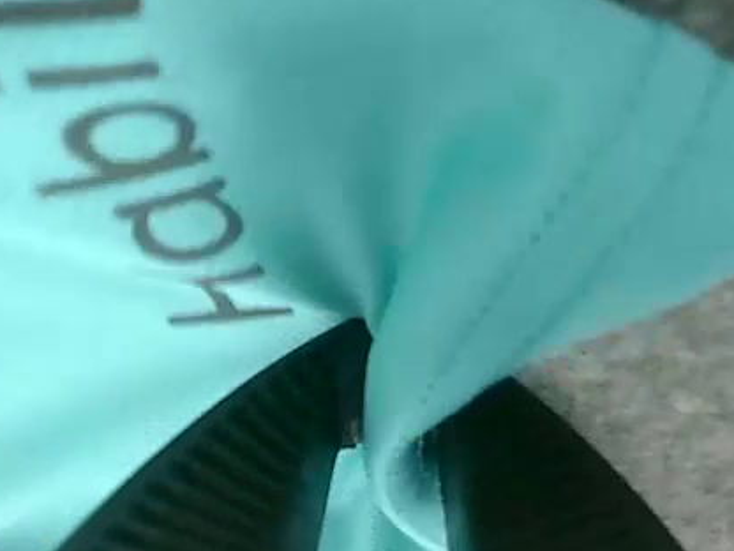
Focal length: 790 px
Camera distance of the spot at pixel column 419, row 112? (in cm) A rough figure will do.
8 cm
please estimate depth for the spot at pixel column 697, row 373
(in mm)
125 mm
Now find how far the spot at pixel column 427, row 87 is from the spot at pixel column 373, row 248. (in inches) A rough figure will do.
1 in
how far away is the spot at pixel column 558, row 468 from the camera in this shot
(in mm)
99 mm
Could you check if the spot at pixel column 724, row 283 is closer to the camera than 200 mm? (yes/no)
yes
